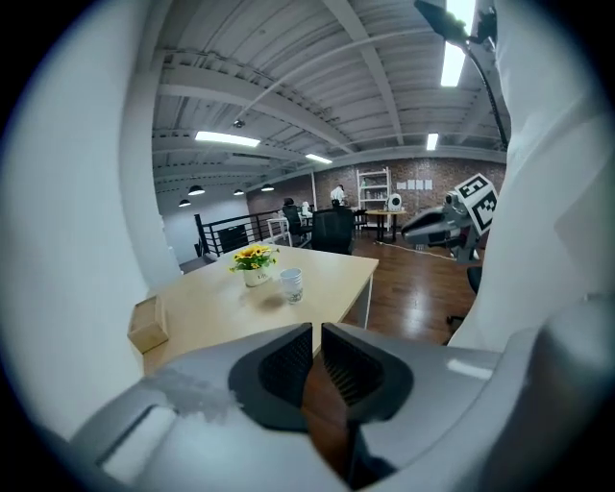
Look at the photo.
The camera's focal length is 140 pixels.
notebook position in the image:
not visible
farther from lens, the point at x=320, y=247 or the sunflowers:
the point at x=320, y=247
